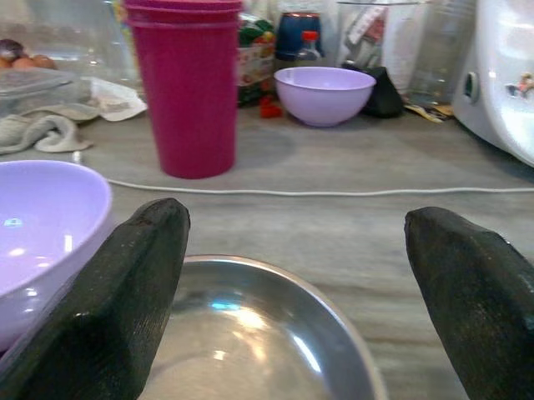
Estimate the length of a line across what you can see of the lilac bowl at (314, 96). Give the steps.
True size: about 12.2 cm
Opposite edges: (279, 96), (369, 96)
Apparent size = 369 - 279 = 90 px
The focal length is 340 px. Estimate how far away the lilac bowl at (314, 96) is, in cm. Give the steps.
Distance = focal length * true size / apparent size = 340 * 12.2 / 90 = 46.1 cm
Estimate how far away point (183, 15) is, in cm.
27.1
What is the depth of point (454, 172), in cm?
37.4
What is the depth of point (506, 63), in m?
0.359
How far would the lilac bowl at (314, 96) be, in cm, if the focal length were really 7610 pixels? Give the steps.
Distance = focal length * true size / apparent size = 7610 * 12.2 / 90 = 1031.6 cm
